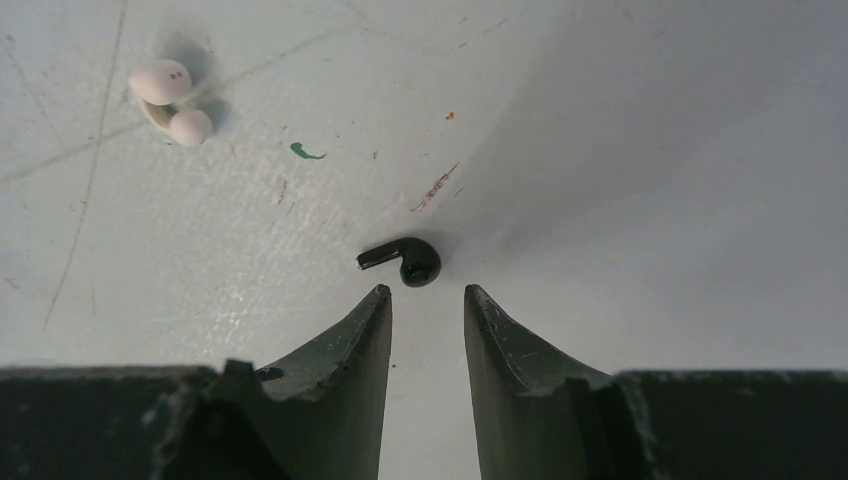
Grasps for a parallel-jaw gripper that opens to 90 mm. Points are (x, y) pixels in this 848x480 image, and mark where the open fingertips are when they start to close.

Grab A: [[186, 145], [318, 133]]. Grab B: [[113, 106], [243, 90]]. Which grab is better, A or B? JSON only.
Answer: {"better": "B", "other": "finger_hits_object"}

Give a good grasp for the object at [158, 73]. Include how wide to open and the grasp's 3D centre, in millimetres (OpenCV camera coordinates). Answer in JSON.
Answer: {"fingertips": [[125, 117], [233, 92]], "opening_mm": 42, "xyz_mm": [-83, -45, 142]}

